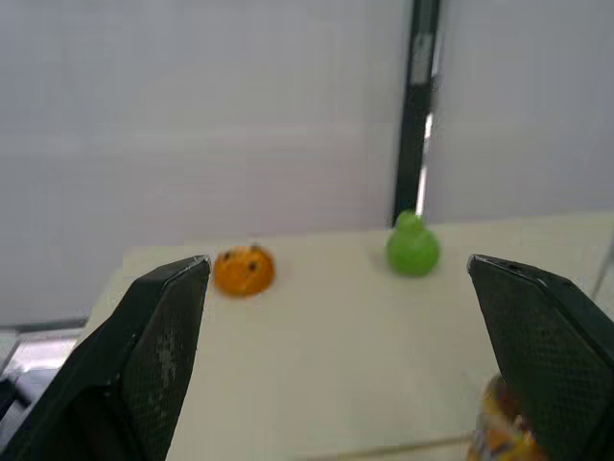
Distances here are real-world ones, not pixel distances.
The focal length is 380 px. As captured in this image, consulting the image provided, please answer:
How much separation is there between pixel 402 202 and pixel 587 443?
755mm

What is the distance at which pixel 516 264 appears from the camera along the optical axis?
3.41 inches

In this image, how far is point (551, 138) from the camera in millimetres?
828

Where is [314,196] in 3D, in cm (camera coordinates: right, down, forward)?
(1.2, -7.1, 77.7)

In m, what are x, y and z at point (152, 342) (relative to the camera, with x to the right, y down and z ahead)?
(-0.027, 0.019, 0.065)

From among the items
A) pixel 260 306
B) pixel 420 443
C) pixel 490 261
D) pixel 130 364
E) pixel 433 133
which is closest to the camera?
pixel 130 364

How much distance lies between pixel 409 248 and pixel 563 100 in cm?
58.7

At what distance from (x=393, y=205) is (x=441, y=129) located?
0.596ft

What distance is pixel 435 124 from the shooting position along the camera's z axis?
76.5 centimetres

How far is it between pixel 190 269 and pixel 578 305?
0.078 meters

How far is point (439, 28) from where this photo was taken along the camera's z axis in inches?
26.81

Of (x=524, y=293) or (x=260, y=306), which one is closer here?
(x=524, y=293)

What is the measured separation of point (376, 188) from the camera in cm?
79.5

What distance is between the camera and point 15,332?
2.548 feet

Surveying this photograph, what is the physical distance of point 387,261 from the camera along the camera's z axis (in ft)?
1.901

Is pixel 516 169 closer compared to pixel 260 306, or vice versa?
pixel 260 306

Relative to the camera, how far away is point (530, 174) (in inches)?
33.76

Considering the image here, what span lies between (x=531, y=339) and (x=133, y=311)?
7.7 cm

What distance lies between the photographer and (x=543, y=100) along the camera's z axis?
789 mm

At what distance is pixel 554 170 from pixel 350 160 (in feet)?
1.632

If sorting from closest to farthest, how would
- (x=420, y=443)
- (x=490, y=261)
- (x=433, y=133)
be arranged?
(x=490, y=261)
(x=420, y=443)
(x=433, y=133)

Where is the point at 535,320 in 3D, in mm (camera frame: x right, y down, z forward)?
(45, 18, 74)
